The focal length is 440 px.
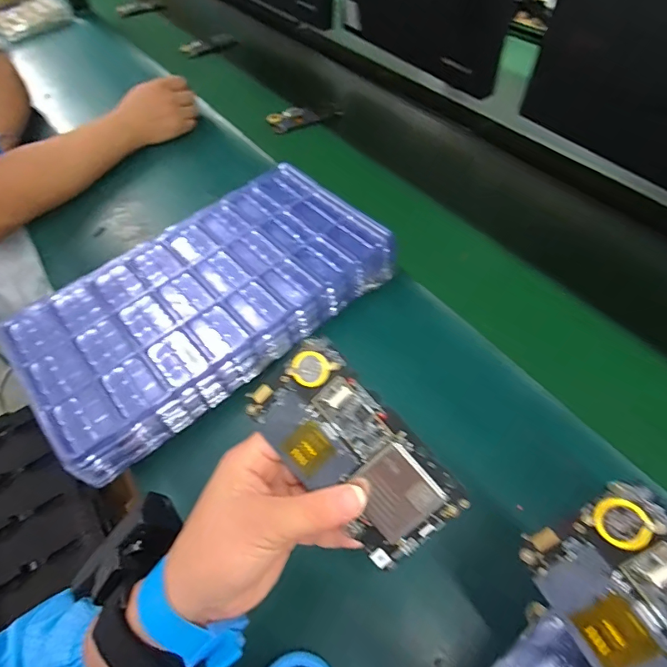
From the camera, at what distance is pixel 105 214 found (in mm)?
654

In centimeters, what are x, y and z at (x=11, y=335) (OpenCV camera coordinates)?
(-33.3, 0.2, 46.1)

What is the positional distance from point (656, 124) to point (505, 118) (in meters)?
0.199

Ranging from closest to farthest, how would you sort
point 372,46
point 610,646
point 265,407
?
point 610,646, point 265,407, point 372,46

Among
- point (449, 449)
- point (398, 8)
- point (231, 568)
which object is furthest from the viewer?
point (398, 8)

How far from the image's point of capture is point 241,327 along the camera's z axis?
44.9cm

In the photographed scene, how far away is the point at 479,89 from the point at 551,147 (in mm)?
144

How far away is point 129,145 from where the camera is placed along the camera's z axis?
71.4 cm

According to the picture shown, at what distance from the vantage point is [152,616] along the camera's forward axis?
0.759 feet

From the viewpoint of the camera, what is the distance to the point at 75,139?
655 mm

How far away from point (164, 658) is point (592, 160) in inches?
31.13

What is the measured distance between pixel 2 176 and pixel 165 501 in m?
0.543

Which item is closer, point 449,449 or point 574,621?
point 574,621

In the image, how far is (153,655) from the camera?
23.6 centimetres

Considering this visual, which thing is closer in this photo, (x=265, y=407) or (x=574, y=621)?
(x=574, y=621)

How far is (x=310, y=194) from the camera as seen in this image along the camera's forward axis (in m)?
0.561

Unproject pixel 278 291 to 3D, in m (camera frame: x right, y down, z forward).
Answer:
(-0.059, -0.045, 0.477)

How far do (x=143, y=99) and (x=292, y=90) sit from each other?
423mm

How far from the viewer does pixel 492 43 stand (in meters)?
0.619

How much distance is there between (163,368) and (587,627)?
1.235 ft

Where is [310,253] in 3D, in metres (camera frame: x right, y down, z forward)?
(-0.026, -0.091, 0.507)

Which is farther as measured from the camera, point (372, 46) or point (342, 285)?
point (372, 46)

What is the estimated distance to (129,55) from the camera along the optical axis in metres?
1.059
